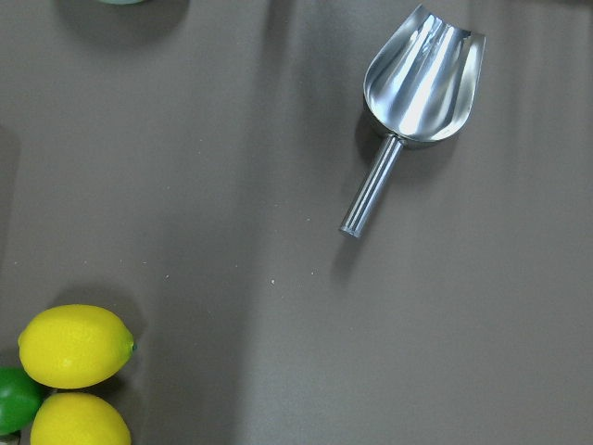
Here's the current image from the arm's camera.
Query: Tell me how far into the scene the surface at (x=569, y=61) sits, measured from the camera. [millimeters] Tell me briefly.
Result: Relative to the camera, the surface at (x=569, y=61) sits at a depth of 420 mm.
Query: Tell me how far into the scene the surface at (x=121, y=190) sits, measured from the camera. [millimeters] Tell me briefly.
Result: Relative to the camera, the surface at (x=121, y=190) sits at a depth of 406 mm.
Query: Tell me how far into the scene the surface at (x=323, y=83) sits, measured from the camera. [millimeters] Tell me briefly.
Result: Relative to the camera, the surface at (x=323, y=83) sits at a depth of 417 mm.
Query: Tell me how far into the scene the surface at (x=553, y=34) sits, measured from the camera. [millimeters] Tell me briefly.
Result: Relative to the camera, the surface at (x=553, y=34) sits at a depth of 422 mm.
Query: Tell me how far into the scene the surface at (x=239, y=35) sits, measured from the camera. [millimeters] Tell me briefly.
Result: Relative to the camera, the surface at (x=239, y=35) sits at a depth of 421 mm.
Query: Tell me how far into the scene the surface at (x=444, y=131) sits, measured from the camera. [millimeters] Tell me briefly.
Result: Relative to the camera, the surface at (x=444, y=131) sits at a depth of 373 mm.
